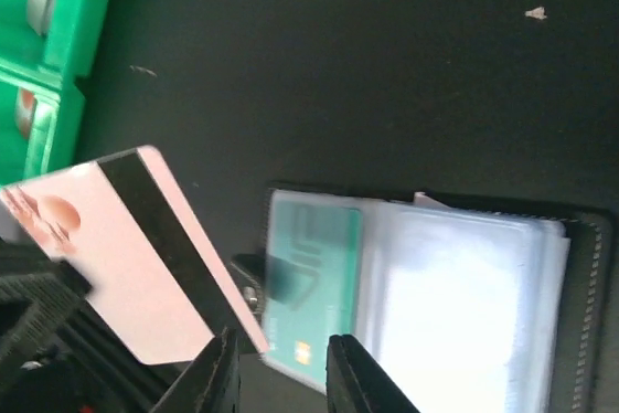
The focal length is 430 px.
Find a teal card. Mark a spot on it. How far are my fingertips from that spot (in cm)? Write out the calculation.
Where the fingertips would meet: pixel (282, 357), depth ≈ 9.6 cm
Teal card: pixel (312, 239), depth ≈ 21.2 cm
Ahead = object depth - fingertip depth = 21.2 - 9.6 = 11.6 cm
Right of the fingertips ≈ 1.8 cm
Down from the fingertips ≈ -1.7 cm
Total distance = sqrt(ahead^2 + right^2 + down^2) = sqrt(11.6^2 + 1.8^2 + (-1.7)^2) = 11.9 cm
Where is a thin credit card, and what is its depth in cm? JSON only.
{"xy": [114, 215], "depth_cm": 12.0}
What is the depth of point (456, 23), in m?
0.17
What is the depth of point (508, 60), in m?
0.16
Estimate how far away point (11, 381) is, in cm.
15.6
